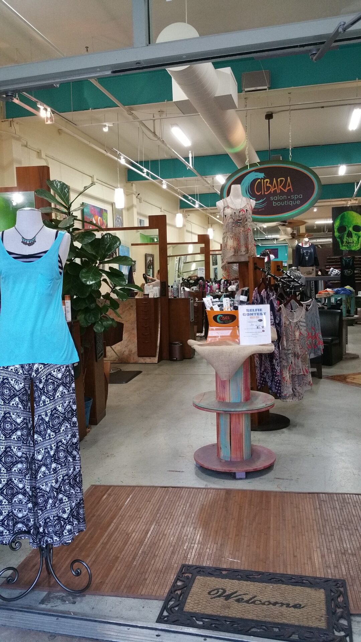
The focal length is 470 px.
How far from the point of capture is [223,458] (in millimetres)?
3457

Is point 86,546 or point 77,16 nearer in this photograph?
point 86,546

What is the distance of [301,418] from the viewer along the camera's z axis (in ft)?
15.4

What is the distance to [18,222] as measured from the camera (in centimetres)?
211

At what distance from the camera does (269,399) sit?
11.1 ft

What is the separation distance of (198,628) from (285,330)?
2723 mm

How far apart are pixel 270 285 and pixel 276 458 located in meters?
1.61

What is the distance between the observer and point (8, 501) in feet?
6.77

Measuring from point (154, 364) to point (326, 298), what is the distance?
16.5ft

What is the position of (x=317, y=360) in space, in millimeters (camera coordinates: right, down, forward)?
(1873, 545, 6465)

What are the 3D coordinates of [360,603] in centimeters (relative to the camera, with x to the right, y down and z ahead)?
(75, 117, 197)

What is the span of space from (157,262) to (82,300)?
306 inches

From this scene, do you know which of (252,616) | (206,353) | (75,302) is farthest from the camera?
(75,302)

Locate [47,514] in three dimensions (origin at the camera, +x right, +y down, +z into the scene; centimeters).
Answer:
(-58, 84, 205)

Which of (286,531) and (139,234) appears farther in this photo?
(139,234)

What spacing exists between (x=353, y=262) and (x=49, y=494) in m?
11.2

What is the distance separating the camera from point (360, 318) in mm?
13180

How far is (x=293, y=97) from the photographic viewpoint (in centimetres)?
898

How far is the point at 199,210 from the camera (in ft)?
64.1

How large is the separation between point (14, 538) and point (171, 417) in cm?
289

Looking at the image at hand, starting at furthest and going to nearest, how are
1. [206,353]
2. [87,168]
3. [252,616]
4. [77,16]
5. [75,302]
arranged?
[87,168] → [77,16] → [75,302] → [206,353] → [252,616]

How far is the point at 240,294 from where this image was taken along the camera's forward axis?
3744 millimetres

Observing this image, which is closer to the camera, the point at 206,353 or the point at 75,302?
the point at 206,353
